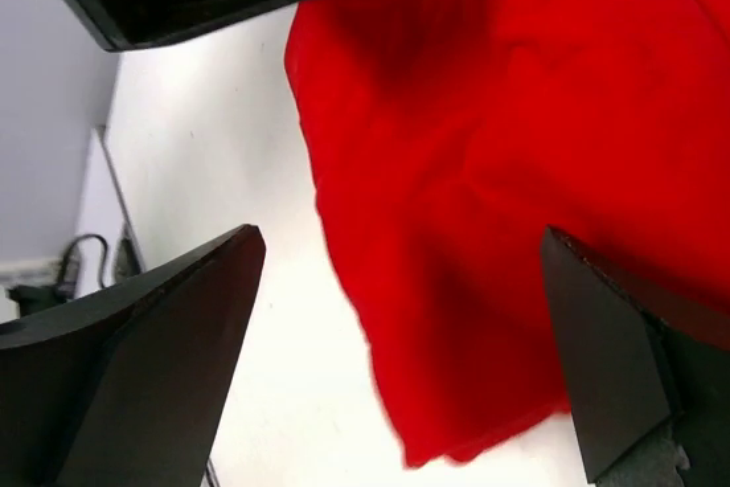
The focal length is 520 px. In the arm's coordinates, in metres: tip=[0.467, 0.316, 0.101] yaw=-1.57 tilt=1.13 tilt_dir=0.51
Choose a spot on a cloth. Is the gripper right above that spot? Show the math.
Cloth: pixel (603, 88)
Where the gripper would land: (490, 229)
Error right in the picture: about 0.040 m
Error up in the picture: about 0.044 m
Picture right, in the arm's axes = (cos(yaw), sin(yaw)) = (cos(-1.57), sin(-1.57)) = (0.001, -1.000)
Picture up, in the arm's axes = (-sin(yaw), cos(yaw)) = (1.000, 0.001)
Move = error right * picture right + error up * picture up = 0.040 * (0.001, -1.000) + 0.044 * (1.000, 0.001) = (0.044, -0.040) m
Goal = tip + move = (0.467, 0.316) + (0.044, -0.040) = (0.511, 0.276) m
Length of the move = sqrt(0.044^2 + (-0.040)^2) = 0.059 m
Lined up (within 0.02 m)? 0.059 >= 0.02, so no
